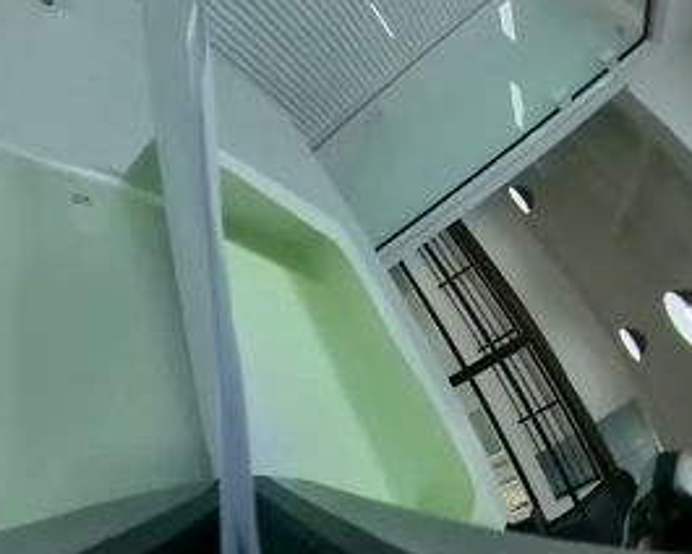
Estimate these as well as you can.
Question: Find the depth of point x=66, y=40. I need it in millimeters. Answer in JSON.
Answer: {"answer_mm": 295}

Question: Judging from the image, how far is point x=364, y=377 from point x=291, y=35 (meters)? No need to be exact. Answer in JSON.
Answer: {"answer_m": 0.93}

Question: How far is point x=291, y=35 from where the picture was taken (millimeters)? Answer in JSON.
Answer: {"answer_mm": 920}

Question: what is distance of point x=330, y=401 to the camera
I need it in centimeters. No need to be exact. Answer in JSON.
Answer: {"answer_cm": 30}

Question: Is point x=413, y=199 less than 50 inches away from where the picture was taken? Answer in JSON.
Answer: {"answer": false}

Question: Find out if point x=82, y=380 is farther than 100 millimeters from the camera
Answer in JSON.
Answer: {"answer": true}

